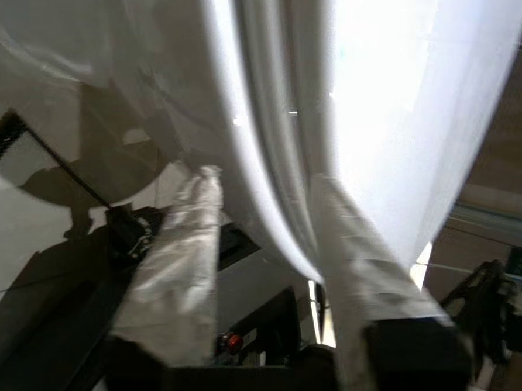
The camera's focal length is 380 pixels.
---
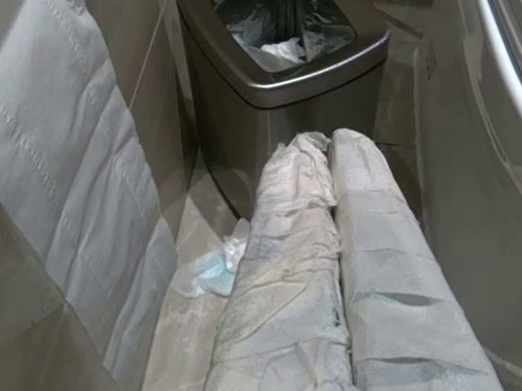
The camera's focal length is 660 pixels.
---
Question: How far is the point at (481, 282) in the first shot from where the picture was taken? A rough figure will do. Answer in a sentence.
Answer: Along the camera's viewing axis, the point at (481, 282) in the first shot is 0.60m out.

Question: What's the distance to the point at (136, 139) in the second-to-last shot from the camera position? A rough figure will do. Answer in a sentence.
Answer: From the lens, the point at (136, 139) in the second-to-last shot is about 0.64m away.

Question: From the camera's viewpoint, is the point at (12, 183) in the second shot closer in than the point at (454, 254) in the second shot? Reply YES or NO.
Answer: YES

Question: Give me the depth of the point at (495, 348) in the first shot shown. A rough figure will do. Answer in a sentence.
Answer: The point at (495, 348) in the first shot shown has a depth from the camera of 0.59m.

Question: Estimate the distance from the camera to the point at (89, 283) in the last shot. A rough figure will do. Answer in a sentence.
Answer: The depth of the point at (89, 283) in the last shot is 0.31m.

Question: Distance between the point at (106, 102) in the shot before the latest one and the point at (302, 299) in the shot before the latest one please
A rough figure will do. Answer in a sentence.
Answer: The distance from the point at (106, 102) in the shot before the latest one to the point at (302, 299) in the shot before the latest one is 0.45m.

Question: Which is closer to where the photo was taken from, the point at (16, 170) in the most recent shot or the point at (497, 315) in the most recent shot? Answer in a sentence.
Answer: In the comparison between the point at (16, 170) in the most recent shot and the point at (497, 315) in the most recent shot, the closer to the camera is the point at (16, 170) in the most recent shot.

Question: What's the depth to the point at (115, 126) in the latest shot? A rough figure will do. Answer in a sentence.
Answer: The scene depth at the point at (115, 126) in the latest shot is 0.31m.

